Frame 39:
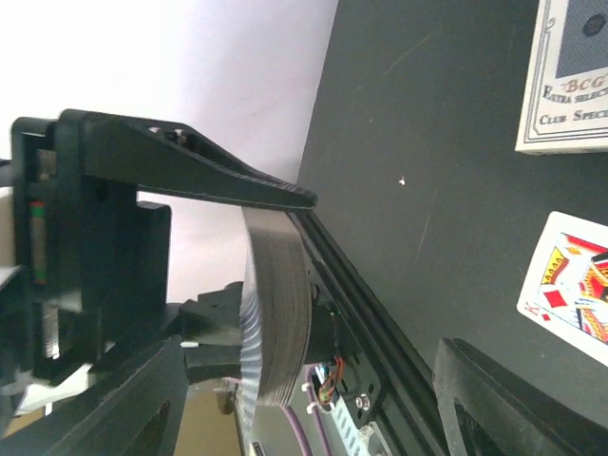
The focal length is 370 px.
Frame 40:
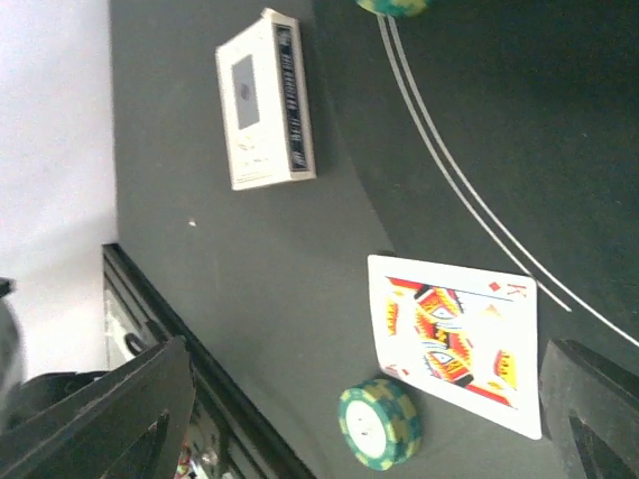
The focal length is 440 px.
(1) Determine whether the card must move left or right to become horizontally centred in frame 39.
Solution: left
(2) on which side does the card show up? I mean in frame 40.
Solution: right
